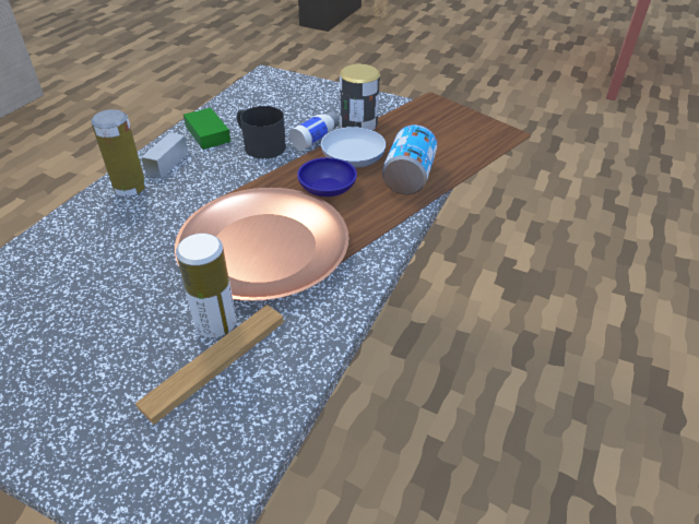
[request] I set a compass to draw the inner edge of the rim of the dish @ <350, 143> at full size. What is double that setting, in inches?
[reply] 4.5 in
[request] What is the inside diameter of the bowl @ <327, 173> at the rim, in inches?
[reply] 3.6 in
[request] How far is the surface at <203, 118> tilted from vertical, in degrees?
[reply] 90 deg
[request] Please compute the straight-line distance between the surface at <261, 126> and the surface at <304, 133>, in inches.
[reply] 3.8 in
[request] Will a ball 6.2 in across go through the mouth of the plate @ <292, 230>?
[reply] yes
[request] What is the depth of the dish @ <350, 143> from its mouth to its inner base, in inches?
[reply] 0.8 in
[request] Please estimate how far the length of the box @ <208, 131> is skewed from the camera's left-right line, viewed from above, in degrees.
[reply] 60 deg
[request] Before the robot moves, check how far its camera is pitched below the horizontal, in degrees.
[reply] 43 deg
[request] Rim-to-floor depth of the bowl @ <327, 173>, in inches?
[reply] 1.0 in
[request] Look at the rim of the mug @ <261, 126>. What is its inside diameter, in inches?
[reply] 2.9 in
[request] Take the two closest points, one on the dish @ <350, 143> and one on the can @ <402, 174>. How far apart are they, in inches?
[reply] 0.7 in
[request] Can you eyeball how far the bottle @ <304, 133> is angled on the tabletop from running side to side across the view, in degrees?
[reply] 50 deg
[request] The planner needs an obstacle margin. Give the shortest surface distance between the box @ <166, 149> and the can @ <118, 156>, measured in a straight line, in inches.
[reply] 0.6 in
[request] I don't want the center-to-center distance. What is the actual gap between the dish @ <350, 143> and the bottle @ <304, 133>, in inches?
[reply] 0.5 in
